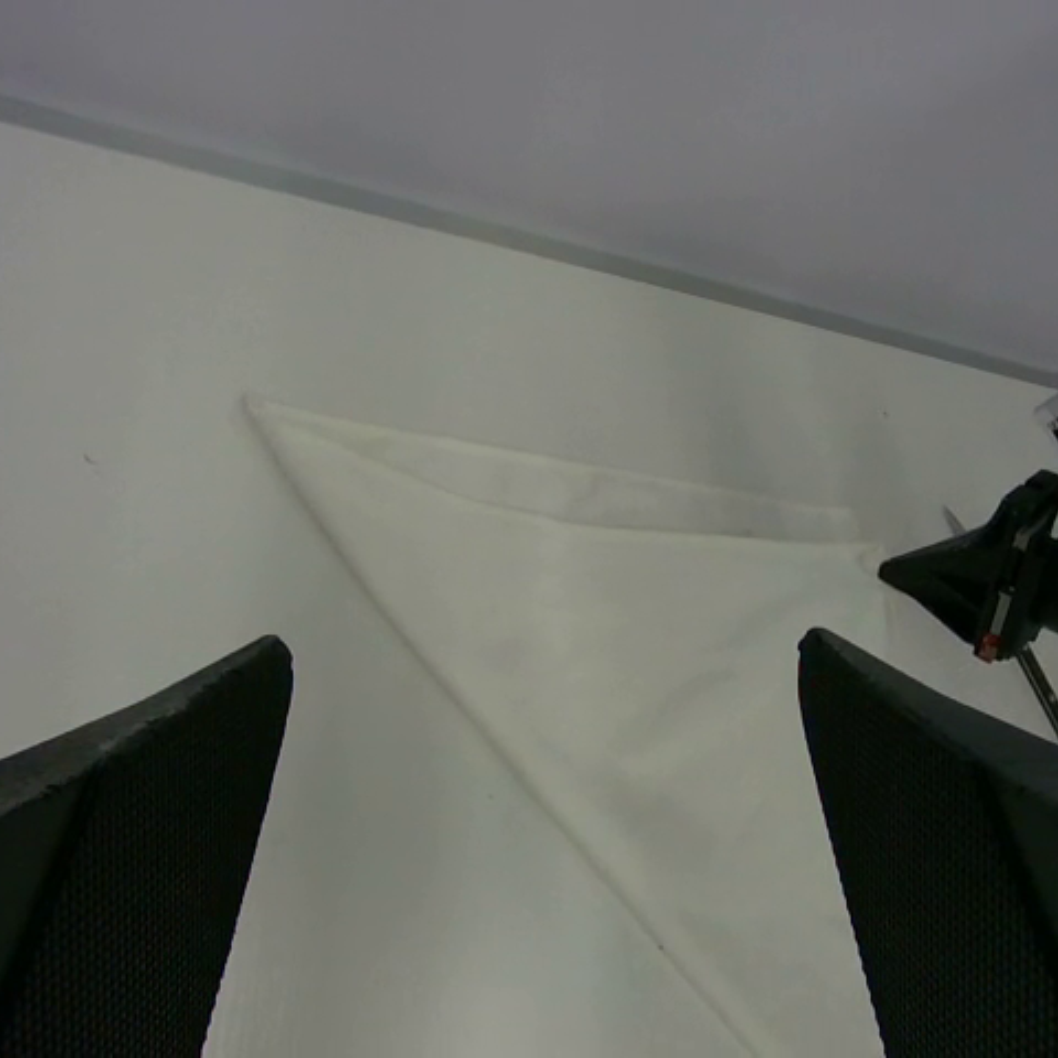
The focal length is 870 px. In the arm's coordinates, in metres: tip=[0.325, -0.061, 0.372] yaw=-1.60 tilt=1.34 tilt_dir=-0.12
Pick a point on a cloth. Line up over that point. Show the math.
Cloth: pixel (609, 618)
Where the gripper would land: (284, 842)
Gap right in the image: about 0.194 m
Gap up in the image: about 0.150 m
Image right, in the arm's axes = (cos(yaw), sin(yaw)) = (cos(-1.60), sin(-1.60)) = (-0.029, -1.000)
Image up, in the arm's axes = (-sin(yaw), cos(yaw)) = (1.000, -0.029)
Move = gap right * image right + gap up * image up = 0.194 * (-0.029, -1.000) + 0.150 * (1.000, -0.029) = (0.144, -0.198) m
Goal = tip + move = (0.325, -0.061) + (0.144, -0.198) = (0.469, -0.259) m
Distance to move = sqrt(0.144^2 + (-0.198)^2) = 0.245 m
Lined up before the move (within 0.02 m)? 0.245 >= 0.02, so no
